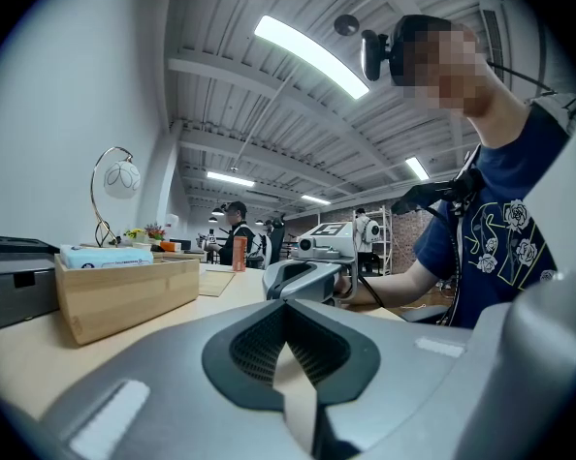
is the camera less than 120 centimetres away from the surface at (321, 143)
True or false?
False.
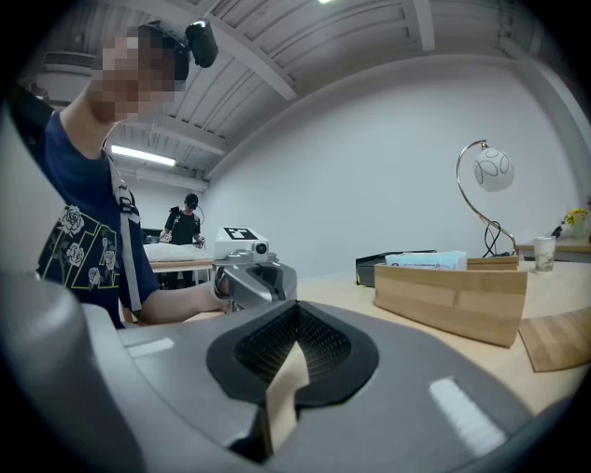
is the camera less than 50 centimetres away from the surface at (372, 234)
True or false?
False.
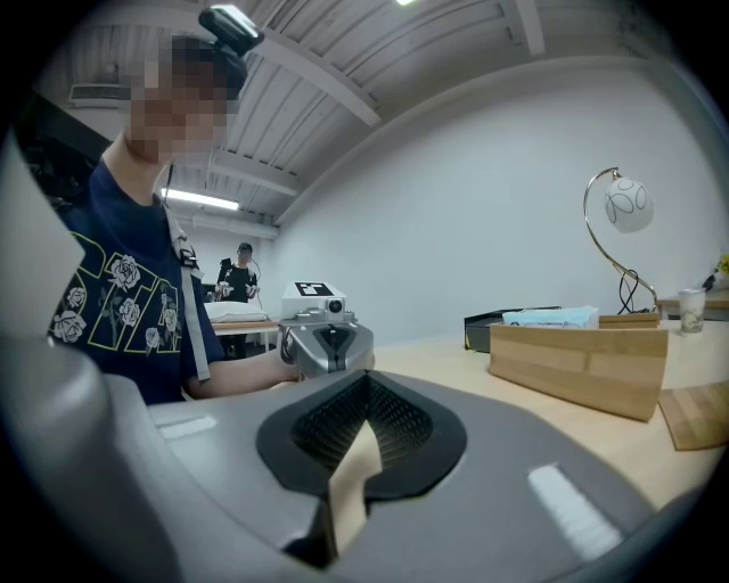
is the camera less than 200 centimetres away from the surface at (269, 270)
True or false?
False.
